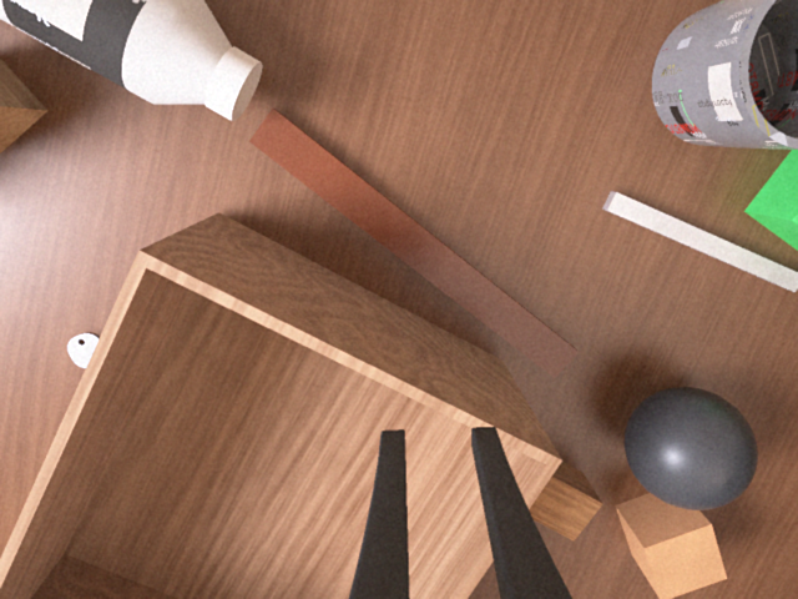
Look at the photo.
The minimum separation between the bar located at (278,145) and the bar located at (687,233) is 2.7 inches.
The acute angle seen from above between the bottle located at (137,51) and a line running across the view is 30 degrees.
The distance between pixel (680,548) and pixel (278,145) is 12.5 inches.
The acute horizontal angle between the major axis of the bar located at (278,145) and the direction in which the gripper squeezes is 41 degrees.
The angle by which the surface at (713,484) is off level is 8 degrees.
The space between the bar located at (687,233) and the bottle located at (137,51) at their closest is 7.6 inches.
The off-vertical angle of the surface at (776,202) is 0 degrees.
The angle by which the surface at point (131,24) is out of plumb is 87 degrees.
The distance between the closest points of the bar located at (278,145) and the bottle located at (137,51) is 0.4 inches.
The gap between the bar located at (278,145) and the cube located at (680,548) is 4.1 inches.
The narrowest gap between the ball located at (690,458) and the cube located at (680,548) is 0.6 inches.
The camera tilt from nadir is 16 degrees.
